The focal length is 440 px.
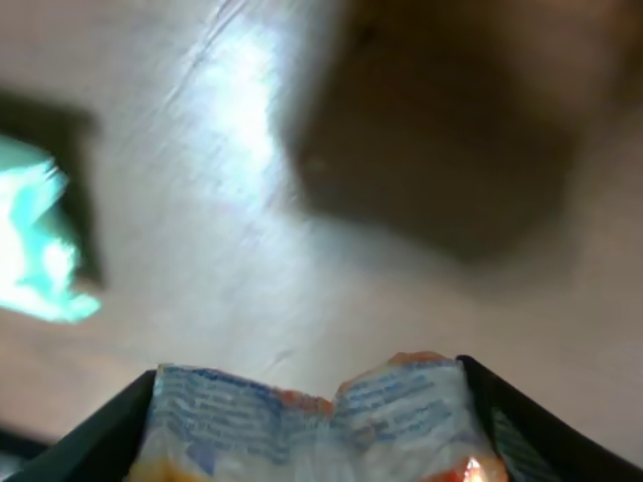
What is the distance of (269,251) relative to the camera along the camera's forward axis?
0.462 ft

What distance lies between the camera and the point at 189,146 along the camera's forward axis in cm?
11.7

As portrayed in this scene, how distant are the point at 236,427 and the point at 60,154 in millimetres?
102

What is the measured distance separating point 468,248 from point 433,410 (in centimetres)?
6.3

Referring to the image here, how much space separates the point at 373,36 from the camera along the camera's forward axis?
0.09 metres

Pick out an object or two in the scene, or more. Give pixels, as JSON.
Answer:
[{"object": "crumpled packet", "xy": [310, 415]}]

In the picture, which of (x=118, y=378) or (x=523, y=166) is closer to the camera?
(x=523, y=166)

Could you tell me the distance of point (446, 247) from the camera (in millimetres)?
128

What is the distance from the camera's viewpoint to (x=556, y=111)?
9.6 cm

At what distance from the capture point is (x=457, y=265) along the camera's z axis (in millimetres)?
132

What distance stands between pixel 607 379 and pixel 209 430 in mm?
148

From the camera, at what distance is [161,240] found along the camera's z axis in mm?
146

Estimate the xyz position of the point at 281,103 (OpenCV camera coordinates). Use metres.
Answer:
(-0.010, -0.033, 0.105)

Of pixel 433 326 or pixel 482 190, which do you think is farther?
pixel 433 326

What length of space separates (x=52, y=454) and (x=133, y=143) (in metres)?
0.09

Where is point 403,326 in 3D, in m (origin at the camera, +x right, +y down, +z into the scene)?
(0.029, 0.030, 0.156)

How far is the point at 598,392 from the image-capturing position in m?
0.16
